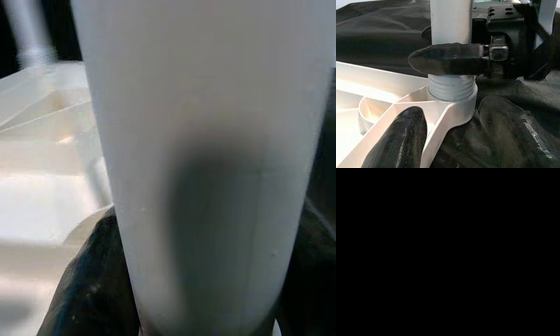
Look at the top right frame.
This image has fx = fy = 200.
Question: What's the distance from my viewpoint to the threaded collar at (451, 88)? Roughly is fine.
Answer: 19cm

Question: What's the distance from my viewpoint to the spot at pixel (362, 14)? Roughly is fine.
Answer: 51cm

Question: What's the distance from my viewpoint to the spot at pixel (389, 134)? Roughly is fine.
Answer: 7cm

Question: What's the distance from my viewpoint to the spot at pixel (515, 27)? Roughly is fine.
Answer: 16cm

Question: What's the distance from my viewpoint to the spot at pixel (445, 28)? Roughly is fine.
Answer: 17cm

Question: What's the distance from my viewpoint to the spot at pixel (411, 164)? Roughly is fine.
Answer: 6cm

